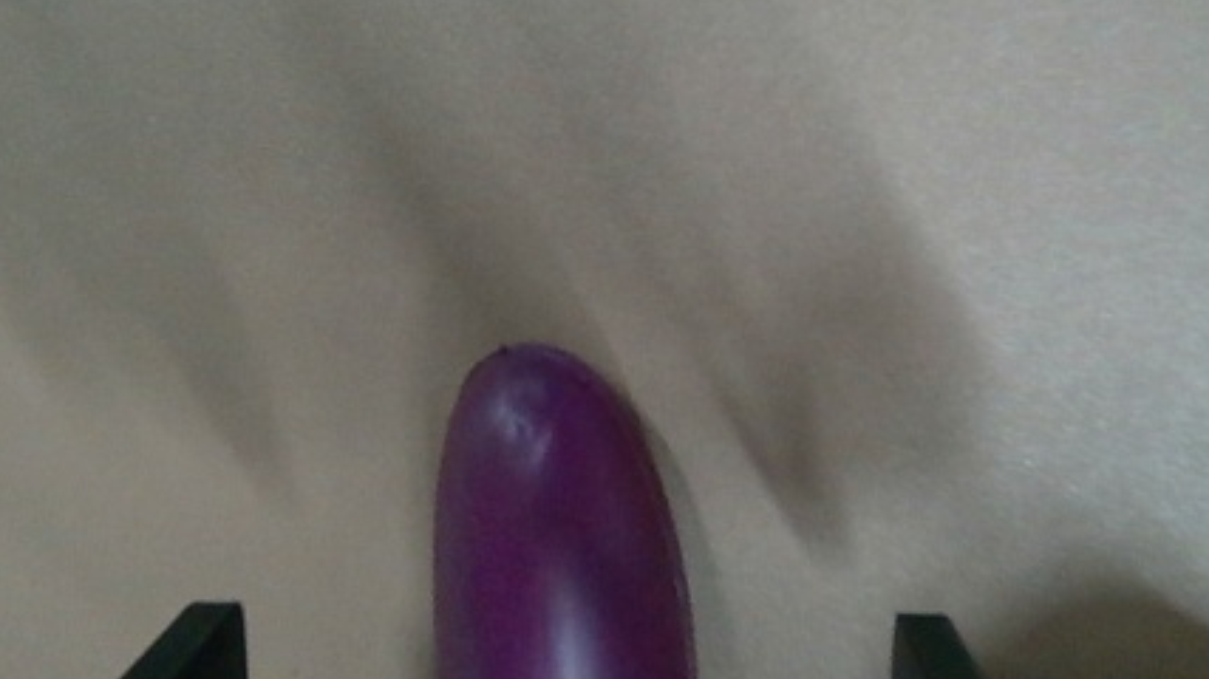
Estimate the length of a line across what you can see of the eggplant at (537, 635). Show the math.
Real size ≈ 3.7 cm
Endpoints: (435, 634), (693, 638)
Apparent size = √((693 - 435)² + (638 - 634)²) = 258 px
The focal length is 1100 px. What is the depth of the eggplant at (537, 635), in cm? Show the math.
Depth = focal length · real size / apparent size = 1100 · 3.7 / 258 = 15.8 cm
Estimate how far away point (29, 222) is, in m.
0.184
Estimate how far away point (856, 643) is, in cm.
17.3
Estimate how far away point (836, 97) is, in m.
0.160
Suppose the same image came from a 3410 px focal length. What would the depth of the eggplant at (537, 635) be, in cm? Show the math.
Depth = focal length · real size / apparent size = 3410 · 3.7 / 258 = 48.9 cm
